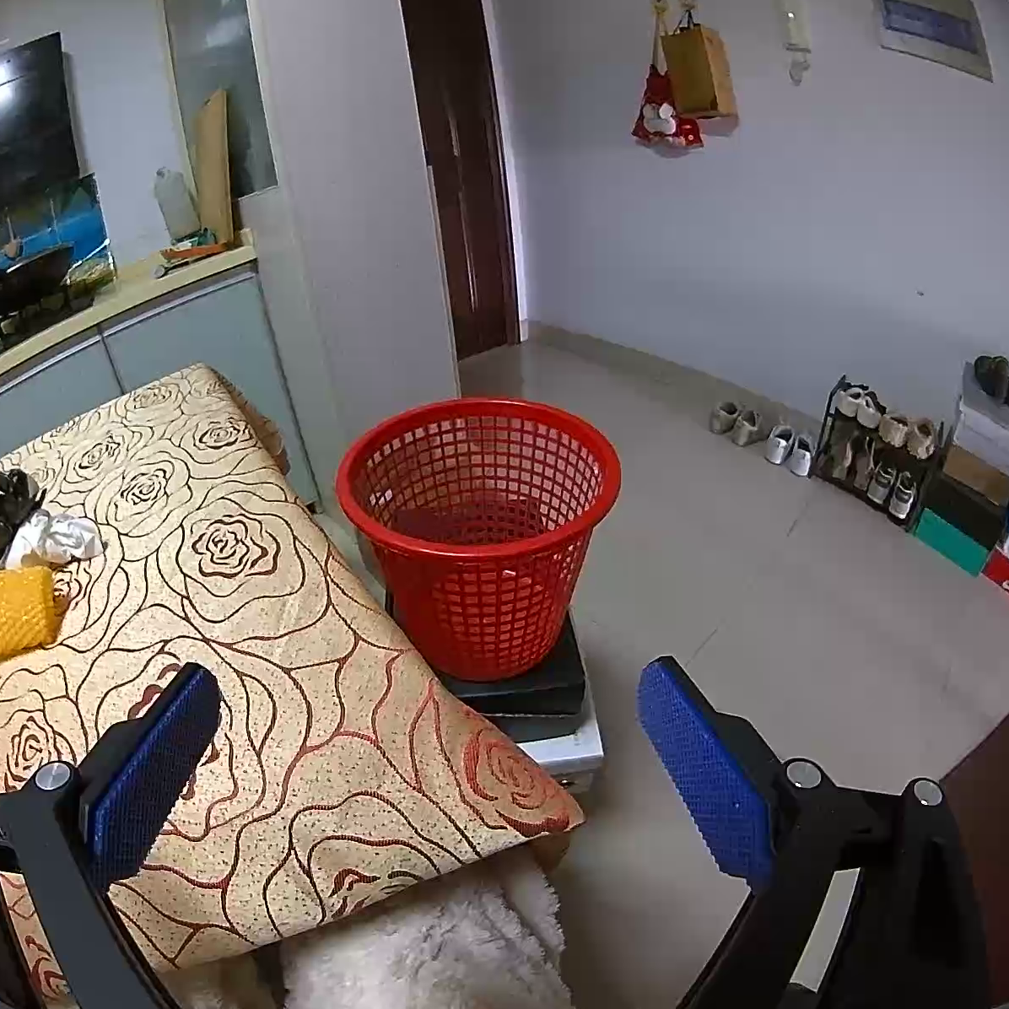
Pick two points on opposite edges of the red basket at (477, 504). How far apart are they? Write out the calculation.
Actual size: about 18.9 cm
Edge pixels: (338, 472), (579, 573)
Size in the image = sqrt((579 - 338)^2 + (573 - 472)^2) = 261 px
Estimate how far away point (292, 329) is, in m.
1.04
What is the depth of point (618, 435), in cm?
161.7
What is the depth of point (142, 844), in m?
0.07
